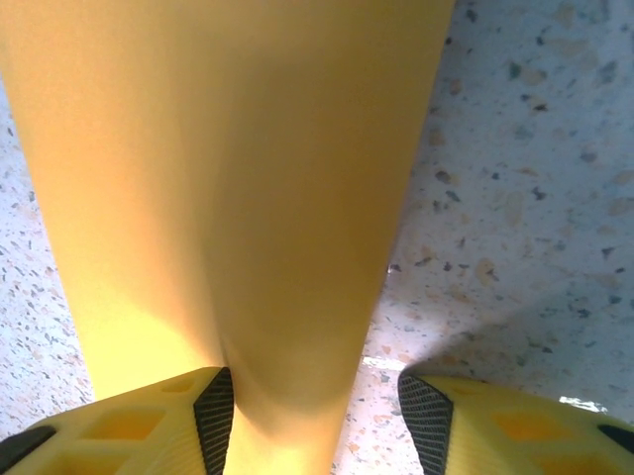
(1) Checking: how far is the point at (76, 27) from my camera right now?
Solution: ~7.2 centimeters.
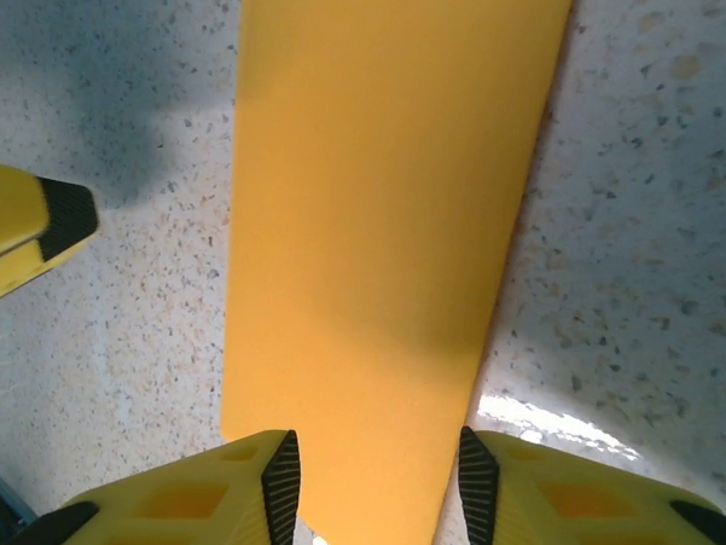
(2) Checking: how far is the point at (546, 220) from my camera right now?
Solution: ~9.9 centimeters.
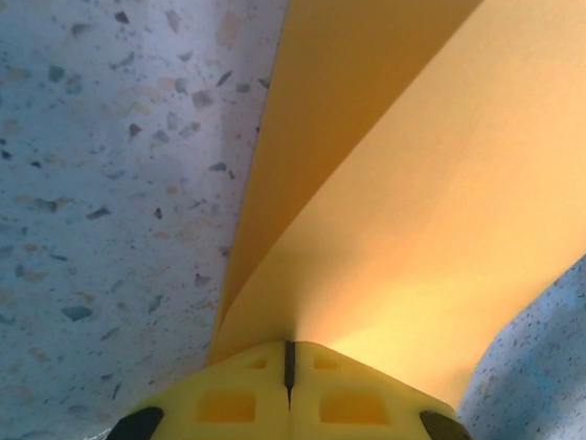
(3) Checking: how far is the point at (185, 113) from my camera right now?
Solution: ~6.4 centimeters.
